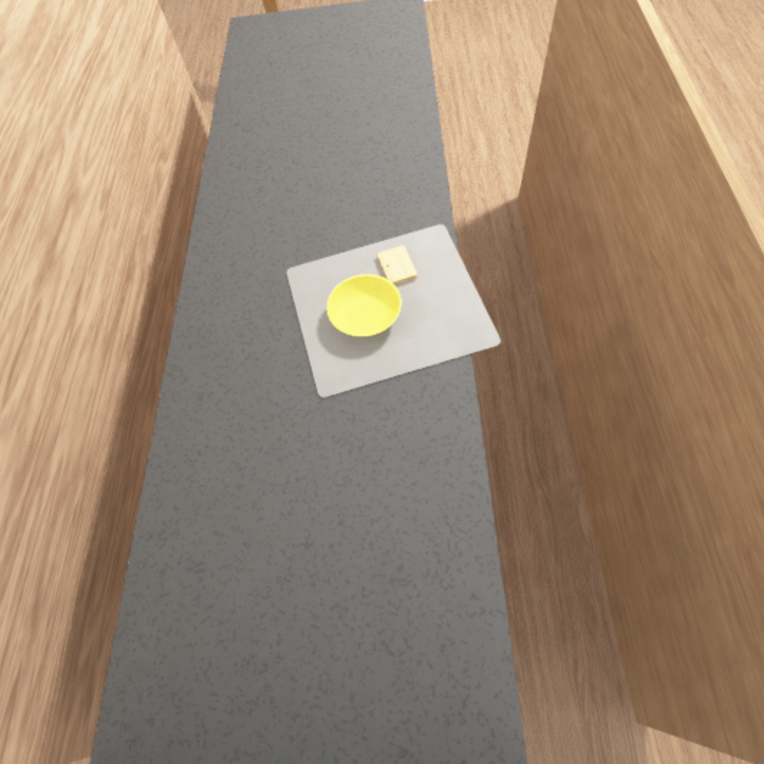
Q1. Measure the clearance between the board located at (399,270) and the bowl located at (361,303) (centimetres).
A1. 1.4 cm.

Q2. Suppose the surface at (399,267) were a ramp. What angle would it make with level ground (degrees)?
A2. 0 degrees.

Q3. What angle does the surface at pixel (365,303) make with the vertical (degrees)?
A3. 89 degrees.

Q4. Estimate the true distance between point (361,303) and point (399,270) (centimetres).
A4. 9.0 cm.

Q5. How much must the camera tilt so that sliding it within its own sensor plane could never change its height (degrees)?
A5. 27 degrees.

